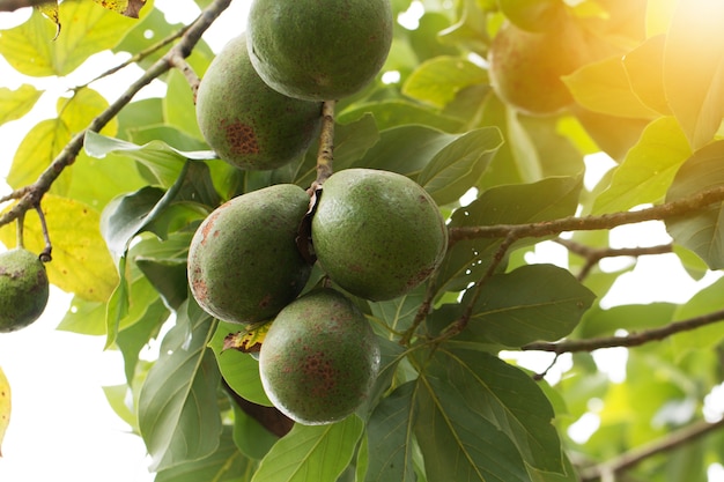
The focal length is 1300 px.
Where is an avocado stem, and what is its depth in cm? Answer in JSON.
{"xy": [325, 145], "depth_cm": 91.3}
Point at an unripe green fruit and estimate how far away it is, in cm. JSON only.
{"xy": [250, 256], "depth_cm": 83.7}
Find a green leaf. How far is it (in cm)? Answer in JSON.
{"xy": [181, 394], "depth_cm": 102.9}
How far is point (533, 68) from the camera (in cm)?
126.3
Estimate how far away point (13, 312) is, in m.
0.931
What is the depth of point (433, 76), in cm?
136.5
